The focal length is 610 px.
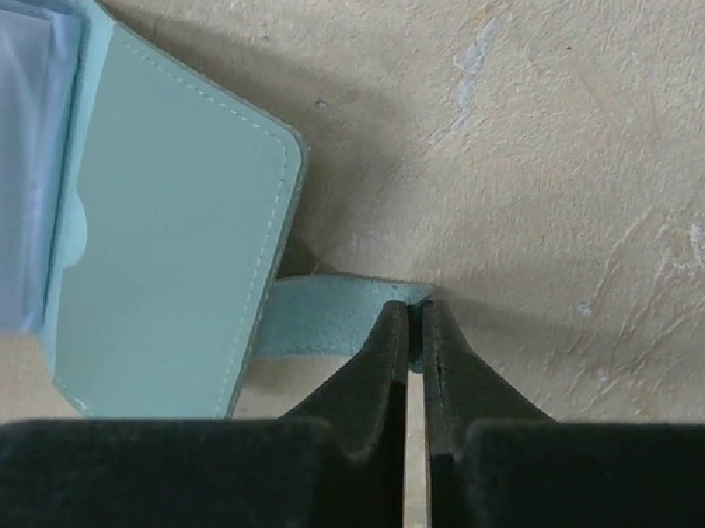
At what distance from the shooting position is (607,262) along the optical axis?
13.7cm

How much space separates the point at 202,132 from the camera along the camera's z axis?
12.6 cm

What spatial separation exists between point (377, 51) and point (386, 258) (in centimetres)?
5.0

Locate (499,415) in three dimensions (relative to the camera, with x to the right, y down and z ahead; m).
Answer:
(0.019, 0.020, 0.079)

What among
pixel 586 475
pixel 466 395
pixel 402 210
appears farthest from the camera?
pixel 402 210

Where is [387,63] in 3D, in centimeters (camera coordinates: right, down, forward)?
(0.8, -4.5, 13.5)

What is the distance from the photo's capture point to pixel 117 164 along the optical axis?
14.7 centimetres

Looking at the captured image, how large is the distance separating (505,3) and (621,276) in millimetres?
67

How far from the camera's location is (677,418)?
0.481 ft

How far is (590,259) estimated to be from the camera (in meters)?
0.138

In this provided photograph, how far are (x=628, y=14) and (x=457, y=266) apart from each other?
6.8 centimetres

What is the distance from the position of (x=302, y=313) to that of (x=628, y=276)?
0.083 meters

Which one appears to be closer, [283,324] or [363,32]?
[363,32]

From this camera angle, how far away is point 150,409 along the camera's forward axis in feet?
0.525

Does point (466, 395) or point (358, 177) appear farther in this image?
point (358, 177)

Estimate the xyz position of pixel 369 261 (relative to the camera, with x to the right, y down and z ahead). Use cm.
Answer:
(0.5, -0.1, 15.6)

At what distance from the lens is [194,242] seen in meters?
0.136

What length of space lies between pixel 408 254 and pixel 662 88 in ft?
0.226

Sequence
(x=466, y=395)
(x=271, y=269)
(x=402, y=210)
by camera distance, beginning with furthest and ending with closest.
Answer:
(x=402, y=210)
(x=271, y=269)
(x=466, y=395)

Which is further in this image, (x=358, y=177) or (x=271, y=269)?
(x=358, y=177)

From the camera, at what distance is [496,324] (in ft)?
0.497

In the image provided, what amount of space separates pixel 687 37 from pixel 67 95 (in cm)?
14.2

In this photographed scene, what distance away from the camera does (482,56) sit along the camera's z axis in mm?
128
